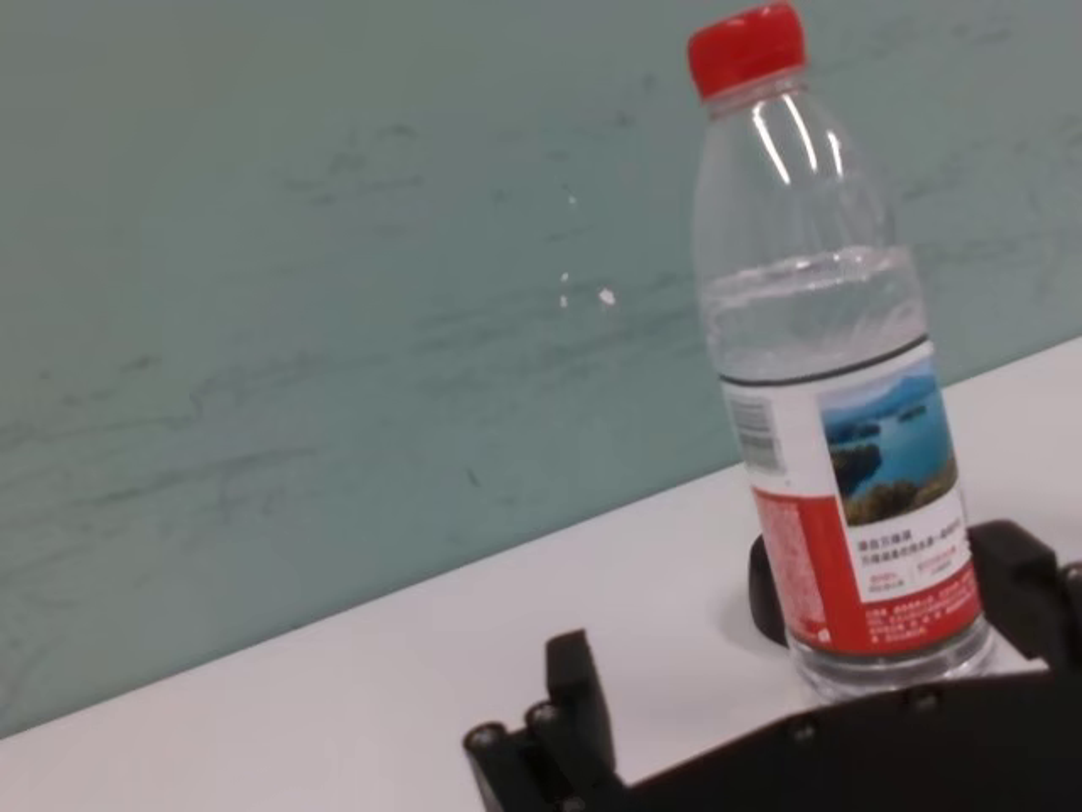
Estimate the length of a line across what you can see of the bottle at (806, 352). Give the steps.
Physical size: about 6.0 cm
Edges: (717, 371), (926, 328)
Size in the image = sqrt((926 - 717)^2 + (371 - 328)^2) = 213 px
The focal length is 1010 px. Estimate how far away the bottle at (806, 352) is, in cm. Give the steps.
Distance from the camera = focal length * physical size / size in the image = 1010 * 6.0 / 213 = 28.5 cm
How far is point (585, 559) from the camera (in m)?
0.545
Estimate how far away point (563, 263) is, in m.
0.574
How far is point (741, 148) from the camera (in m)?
0.293
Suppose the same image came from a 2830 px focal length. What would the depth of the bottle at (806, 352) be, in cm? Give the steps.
Distance from the camera = focal length * physical size / size in the image = 2830 * 6.0 / 213 = 79.7 cm
